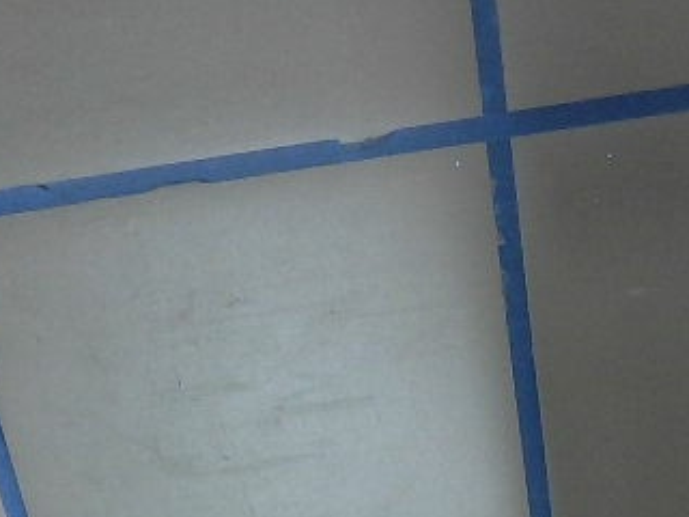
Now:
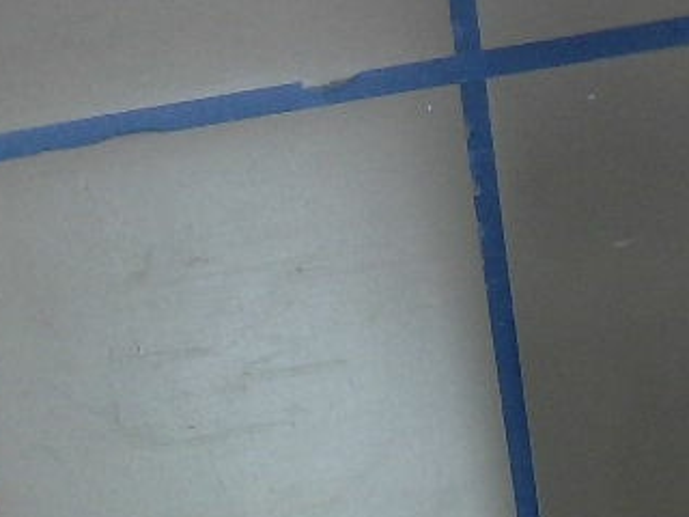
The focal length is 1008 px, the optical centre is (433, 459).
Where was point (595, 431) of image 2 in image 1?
[609, 468]
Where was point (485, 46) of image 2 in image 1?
[511, 108]
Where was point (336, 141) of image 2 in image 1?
[370, 192]
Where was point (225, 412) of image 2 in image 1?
[258, 444]
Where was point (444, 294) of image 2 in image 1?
[468, 336]
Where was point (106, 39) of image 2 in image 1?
[159, 97]
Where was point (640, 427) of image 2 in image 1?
[653, 465]
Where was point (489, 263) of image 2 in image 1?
[512, 308]
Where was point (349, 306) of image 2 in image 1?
[379, 347]
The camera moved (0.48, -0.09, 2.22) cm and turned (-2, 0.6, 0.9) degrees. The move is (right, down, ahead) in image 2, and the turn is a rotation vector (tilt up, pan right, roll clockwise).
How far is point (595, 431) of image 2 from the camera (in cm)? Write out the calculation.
Match in image 1: (609, 468)
Lens distortion: small
With the camera's turn undone = (609, 468) rotated by (2, -0.6, -0.9) degrees = (598, 430)
Shift in x = 598 - 595 = 3 px, too small to triangulate
Depth ≈ 42.4 cm
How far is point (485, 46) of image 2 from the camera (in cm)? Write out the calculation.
Match in image 1: (511, 108)
Lens distortion: small
With the camera's turn undone = (511, 108) rotated by (2, -0.6, -0.9) degrees = (495, 67)
Shift in y = 67 - 46 = 21 px
Pixels from centre = 67 - 459 = -392 px
Depth = (focal length · move down - pixels from centre · move ahead) / shift = (1008 · (-0.09) - (-392) · 2.22) / 21 = (-90.72 - (-870.24)) / 21 = 779.52 / 21 = 37.1 cm
